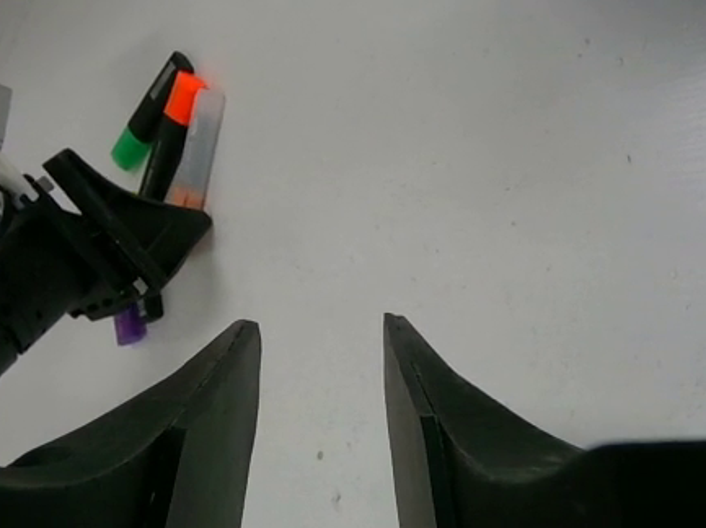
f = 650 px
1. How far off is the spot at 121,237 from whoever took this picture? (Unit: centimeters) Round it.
Estimated at 38 cm.
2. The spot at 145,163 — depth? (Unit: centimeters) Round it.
Approximately 51 cm.
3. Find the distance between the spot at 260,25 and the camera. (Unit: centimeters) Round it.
The camera is 43 cm from the spot at 260,25.
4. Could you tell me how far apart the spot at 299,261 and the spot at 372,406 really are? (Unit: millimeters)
Estimated: 101 mm.
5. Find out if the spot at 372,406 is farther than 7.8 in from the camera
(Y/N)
Y.
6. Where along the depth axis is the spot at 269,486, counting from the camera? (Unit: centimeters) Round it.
42 cm, roughly.
